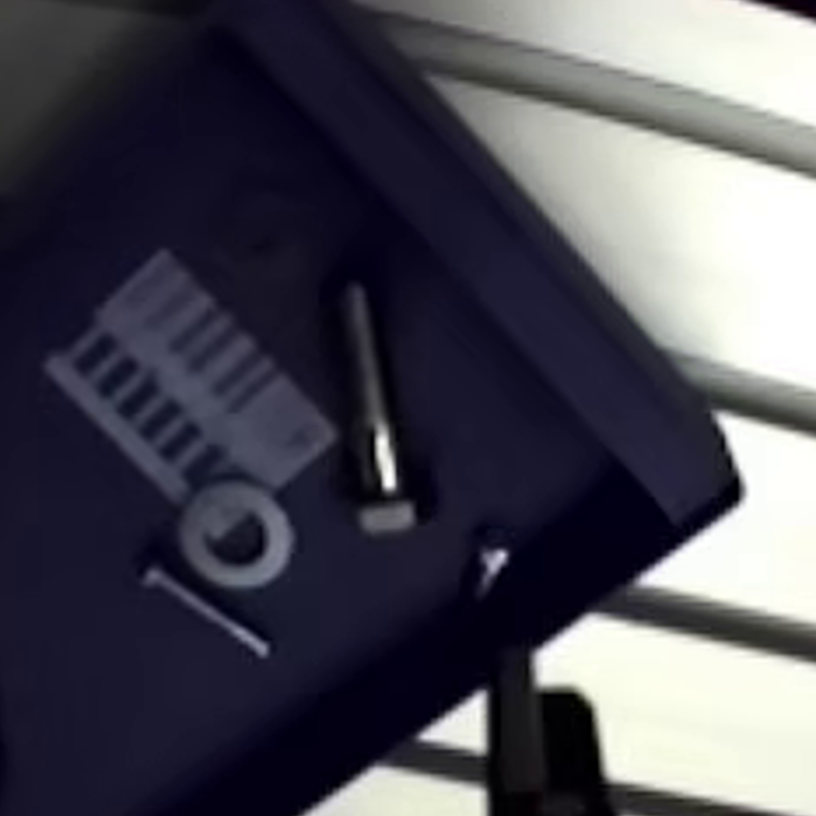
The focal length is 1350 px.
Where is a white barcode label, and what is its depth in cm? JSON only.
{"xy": [173, 376], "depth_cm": 25.4}
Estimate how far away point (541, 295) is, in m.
0.22
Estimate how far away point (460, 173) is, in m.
0.21
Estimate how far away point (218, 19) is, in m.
0.20
